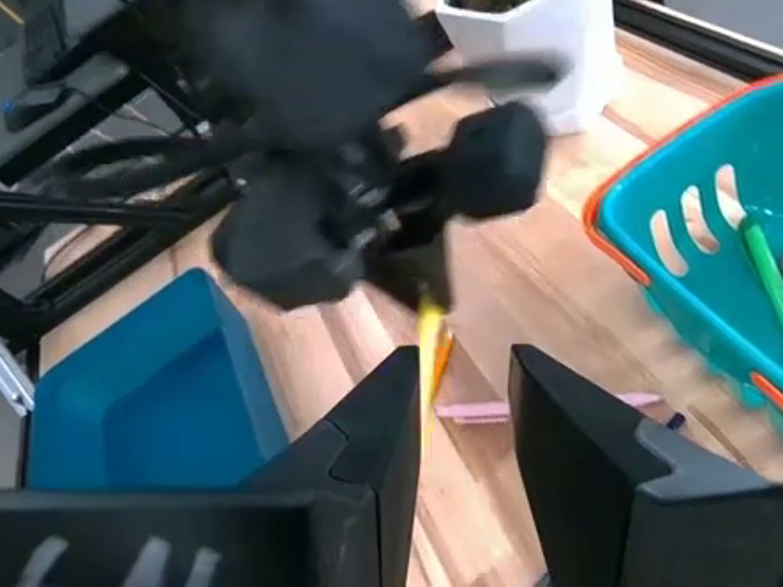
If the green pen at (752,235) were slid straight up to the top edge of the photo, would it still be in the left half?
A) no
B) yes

A)

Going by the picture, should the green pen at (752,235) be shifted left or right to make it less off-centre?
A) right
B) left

B)

